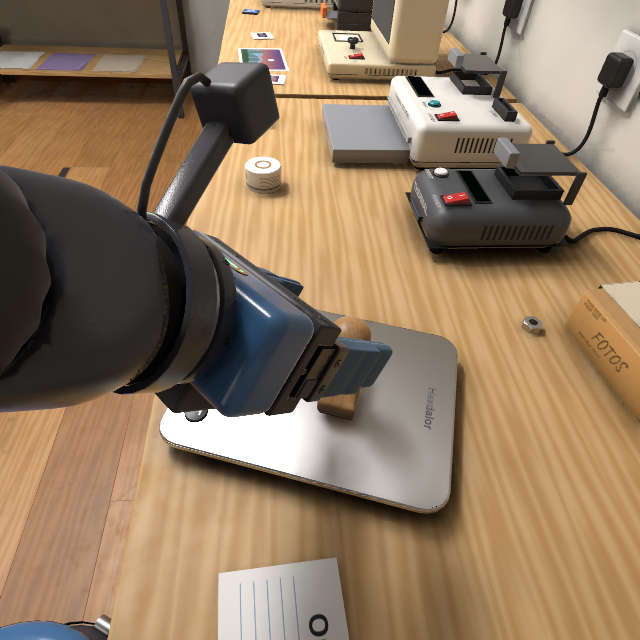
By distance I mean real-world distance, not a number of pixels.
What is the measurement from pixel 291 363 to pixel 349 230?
40.4cm

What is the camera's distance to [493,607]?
0.293m

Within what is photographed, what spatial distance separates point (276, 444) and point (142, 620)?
132 millimetres

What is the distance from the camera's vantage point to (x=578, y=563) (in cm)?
31.5

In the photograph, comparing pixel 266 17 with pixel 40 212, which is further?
pixel 266 17

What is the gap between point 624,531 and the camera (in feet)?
1.088

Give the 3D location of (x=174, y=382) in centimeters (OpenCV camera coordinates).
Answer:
(-5.4, 2.3, 17.3)

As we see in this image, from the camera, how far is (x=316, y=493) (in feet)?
1.113

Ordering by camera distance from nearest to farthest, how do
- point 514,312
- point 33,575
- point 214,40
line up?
point 514,312 → point 33,575 → point 214,40

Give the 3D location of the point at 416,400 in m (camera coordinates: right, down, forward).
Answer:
(0.078, 0.065, 0.380)

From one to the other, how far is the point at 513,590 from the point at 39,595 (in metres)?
1.126

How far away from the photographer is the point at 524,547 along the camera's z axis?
1.050 ft

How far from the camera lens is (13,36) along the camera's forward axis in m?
2.945

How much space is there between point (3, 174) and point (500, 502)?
1.154 feet

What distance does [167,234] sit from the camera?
0.174 meters

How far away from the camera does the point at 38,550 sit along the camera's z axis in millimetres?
1093

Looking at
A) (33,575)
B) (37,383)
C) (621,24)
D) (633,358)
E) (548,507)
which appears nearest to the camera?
(37,383)

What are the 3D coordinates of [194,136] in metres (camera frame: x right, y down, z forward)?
(-0.714, -1.044, 2.660)

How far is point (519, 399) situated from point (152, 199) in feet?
6.906

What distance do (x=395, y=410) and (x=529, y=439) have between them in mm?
114

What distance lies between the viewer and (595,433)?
0.388m

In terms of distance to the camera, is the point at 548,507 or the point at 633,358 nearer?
the point at 548,507

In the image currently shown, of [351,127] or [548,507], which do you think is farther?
[351,127]
